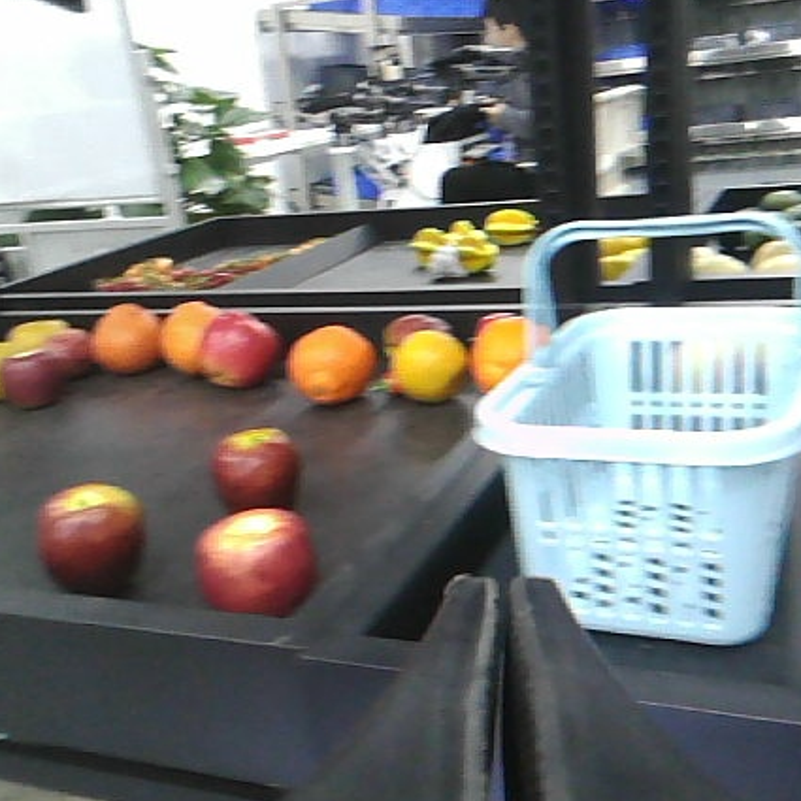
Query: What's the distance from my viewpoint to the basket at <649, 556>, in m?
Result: 0.545 m, roughly.
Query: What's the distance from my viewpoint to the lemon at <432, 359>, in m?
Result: 1.010 m, roughly.
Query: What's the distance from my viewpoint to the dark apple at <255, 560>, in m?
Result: 0.613 m, roughly.
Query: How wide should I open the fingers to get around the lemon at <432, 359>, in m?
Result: It's about 0.083 m across.
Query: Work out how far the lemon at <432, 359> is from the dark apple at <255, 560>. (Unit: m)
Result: Around 0.436 m.
